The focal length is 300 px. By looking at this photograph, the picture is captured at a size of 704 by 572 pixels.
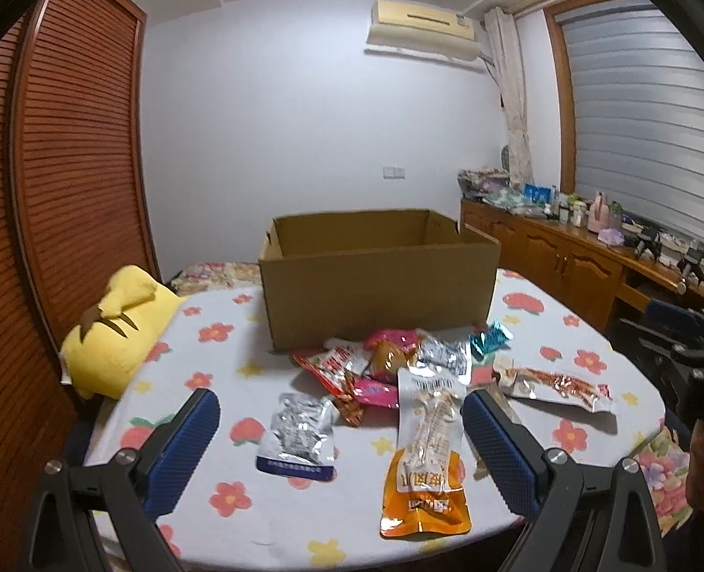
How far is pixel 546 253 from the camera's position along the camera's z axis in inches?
56.35

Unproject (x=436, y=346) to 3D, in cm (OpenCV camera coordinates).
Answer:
(9.9, 7.0, 34.0)

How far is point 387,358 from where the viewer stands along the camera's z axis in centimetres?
30.2

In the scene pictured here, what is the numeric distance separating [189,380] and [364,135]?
83.39 inches

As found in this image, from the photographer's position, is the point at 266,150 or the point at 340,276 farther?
the point at 266,150

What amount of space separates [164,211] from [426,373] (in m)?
2.307

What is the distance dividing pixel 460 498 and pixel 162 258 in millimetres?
2496

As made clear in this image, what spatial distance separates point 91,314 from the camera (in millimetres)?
467

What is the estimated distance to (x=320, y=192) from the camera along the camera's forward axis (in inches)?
83.96

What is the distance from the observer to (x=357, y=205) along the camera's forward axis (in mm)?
2219

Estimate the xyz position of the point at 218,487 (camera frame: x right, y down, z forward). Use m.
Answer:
(-0.109, 0.163, 0.188)

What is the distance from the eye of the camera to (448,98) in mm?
1982

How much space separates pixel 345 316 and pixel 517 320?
0.890 ft

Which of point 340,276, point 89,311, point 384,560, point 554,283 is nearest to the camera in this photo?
point 384,560

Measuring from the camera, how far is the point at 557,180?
164.2cm

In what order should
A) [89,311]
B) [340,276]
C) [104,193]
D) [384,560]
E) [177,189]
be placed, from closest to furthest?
1. [384,560]
2. [340,276]
3. [89,311]
4. [104,193]
5. [177,189]

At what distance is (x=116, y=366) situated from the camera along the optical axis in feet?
1.456

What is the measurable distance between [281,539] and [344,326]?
253 mm

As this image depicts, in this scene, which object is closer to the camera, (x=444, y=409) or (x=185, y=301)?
(x=444, y=409)

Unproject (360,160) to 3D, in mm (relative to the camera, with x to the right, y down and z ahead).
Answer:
(67, -923, 2091)

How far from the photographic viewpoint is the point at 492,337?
1.161 ft

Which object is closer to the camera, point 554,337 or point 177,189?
point 554,337

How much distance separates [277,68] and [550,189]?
2071 millimetres
